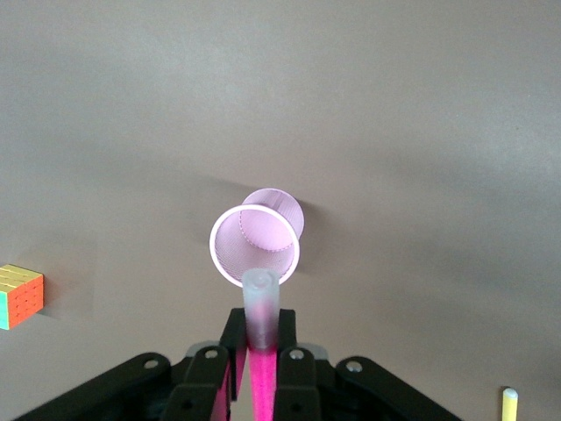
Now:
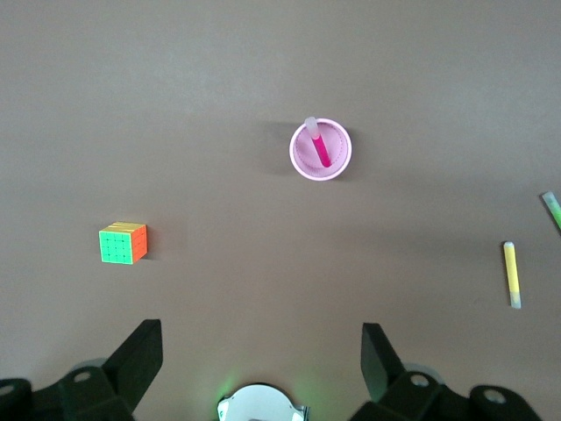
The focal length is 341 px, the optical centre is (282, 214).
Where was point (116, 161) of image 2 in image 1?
[9, 190]
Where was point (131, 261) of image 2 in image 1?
[7, 326]
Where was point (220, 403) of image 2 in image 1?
out of view
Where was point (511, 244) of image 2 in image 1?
[514, 394]
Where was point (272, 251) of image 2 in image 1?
[197, 336]
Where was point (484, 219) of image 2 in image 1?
[482, 354]
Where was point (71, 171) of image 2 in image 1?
out of view
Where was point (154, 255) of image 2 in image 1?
[52, 312]
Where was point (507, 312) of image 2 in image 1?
out of view
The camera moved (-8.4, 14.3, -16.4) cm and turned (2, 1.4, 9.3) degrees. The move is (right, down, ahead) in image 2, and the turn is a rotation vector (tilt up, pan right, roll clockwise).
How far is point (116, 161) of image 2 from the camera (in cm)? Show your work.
In image 1: (9, 190)
Lens distortion: small
With the camera's turn undone = (9, 190) rotated by (-2, -1.4, -9.3) degrees = (-4, 248)
Disparity in x = -4 − 116 = -120 px
Pixels from centre = -4 − 282 = -286 px
Depth = (focal length × move right − pixels from centre × move ahead) / disparity = (341 × (-8.4) − (-286) × (-16.4)) / (-120) = (-2864.4 − 4690.4) / (-120) = -7554.8 / (-120) = 63.0 cm
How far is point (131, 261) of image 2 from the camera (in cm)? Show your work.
In image 1: (7, 326)
Lens distortion: small
With the camera's turn undone = (7, 326) rotated by (-2, -1.4, -9.3) degrees = (12, 387)
Disparity in y = 387 − 261 = 126 px
Pixels from centre = 387 − 214 = 173 px
Depth = (focal length × move down − pixels from centre × move ahead) / disparity = (341 × 14.3 − 173 × (-16.4)) / 126 = (4876.3 − (-2837.2)) / 126 = 7713.5 / 126 = 61.2 cm
